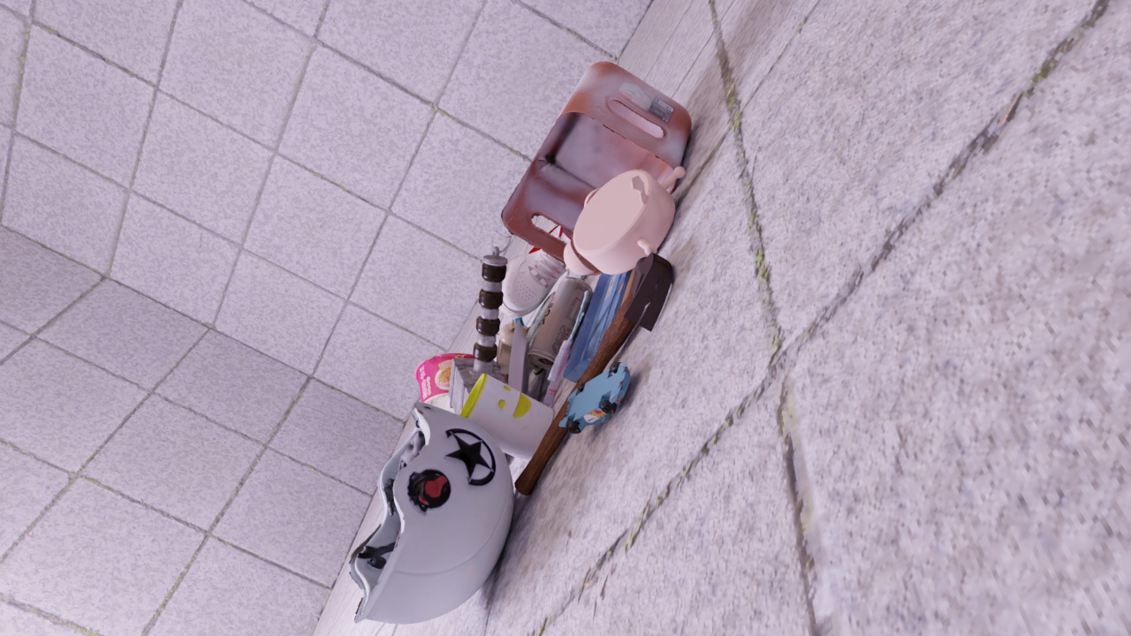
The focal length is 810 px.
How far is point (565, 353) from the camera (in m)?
1.06
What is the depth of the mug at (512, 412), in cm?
107.7
